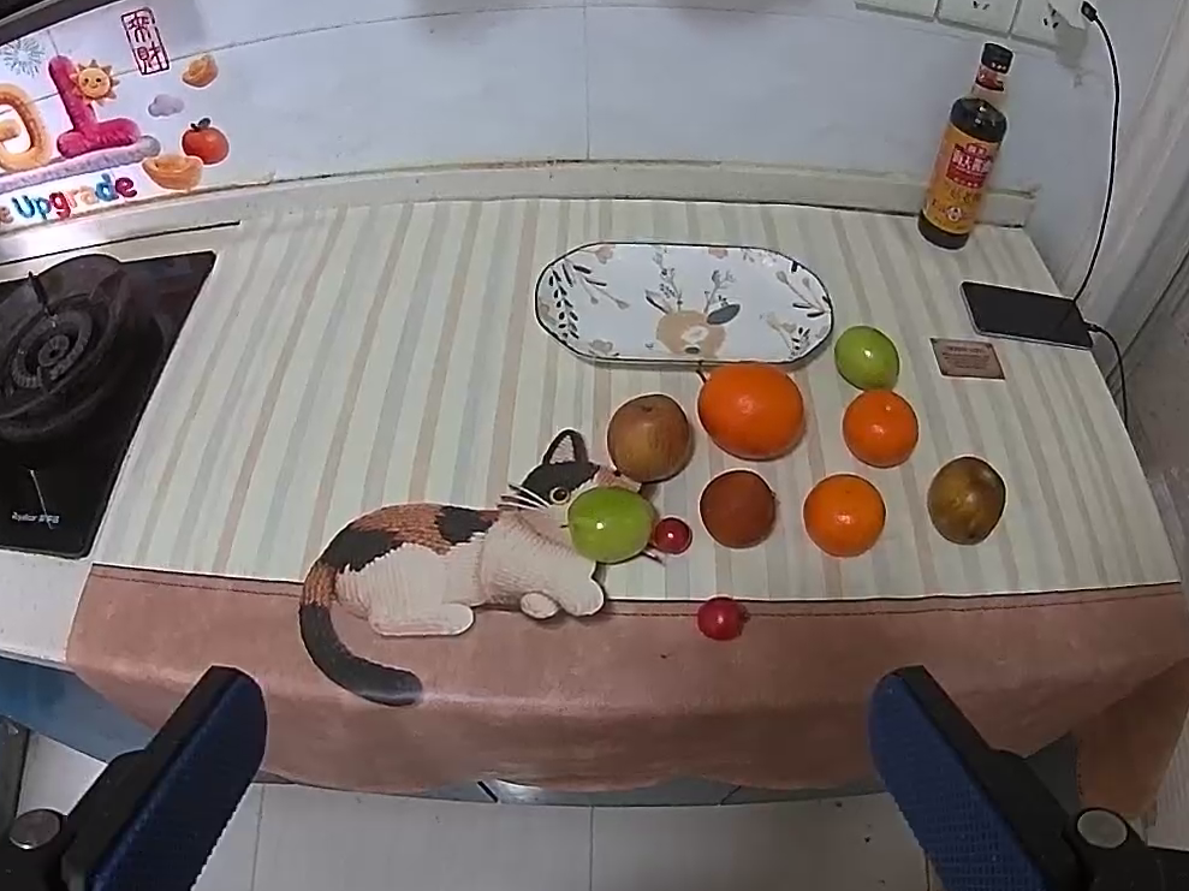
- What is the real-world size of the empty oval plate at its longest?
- 28.6cm
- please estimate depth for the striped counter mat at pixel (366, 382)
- 65.8cm
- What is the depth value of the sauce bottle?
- 64.2cm
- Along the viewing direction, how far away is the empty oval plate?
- 69.1cm
